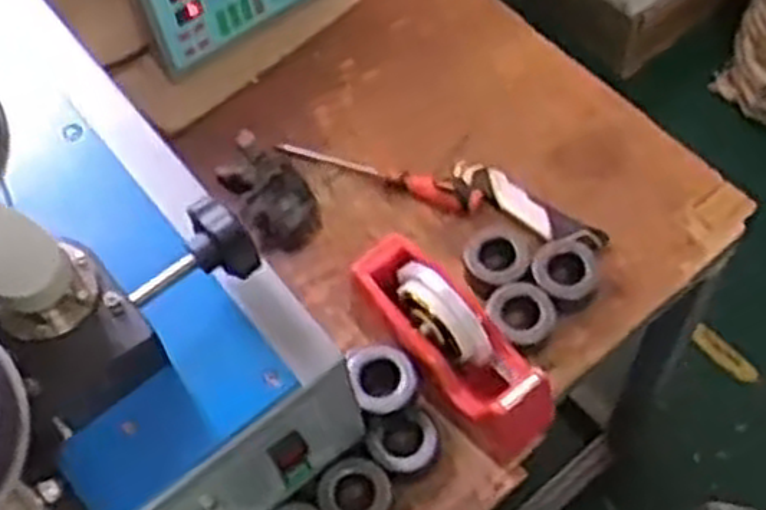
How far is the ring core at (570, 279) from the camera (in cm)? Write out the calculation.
Edges: (566, 237), (565, 312)
Actual span ≈ 6.9 cm
Apparent span = √((566 − 565)² + (312 − 237)²) = 75 px
Focal length ≈ 1040 px
Distance = focal length × actual span ÷ apparent span = 1040 × 6.9 ÷ 75 = 95.7 cm
